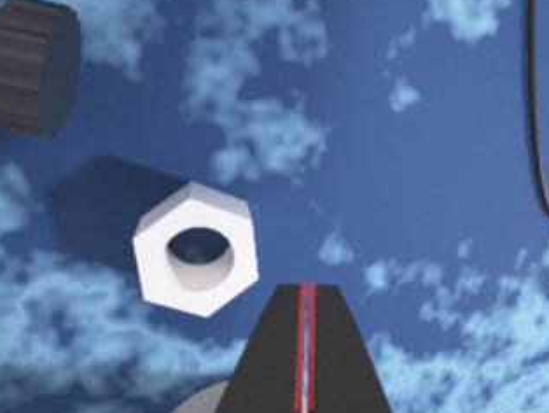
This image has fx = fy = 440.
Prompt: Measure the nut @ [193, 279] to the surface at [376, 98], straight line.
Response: 9.7 cm

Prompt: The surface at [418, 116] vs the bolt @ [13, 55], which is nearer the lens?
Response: the bolt @ [13, 55]

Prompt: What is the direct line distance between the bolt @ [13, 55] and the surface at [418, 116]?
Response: 13.7 cm

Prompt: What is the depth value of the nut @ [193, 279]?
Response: 16.8 cm

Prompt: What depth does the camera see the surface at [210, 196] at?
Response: 15.9 cm

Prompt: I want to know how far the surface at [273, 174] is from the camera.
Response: 17.0 cm

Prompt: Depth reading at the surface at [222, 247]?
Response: 17.8 cm

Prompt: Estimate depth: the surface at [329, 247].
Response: 18.4 cm

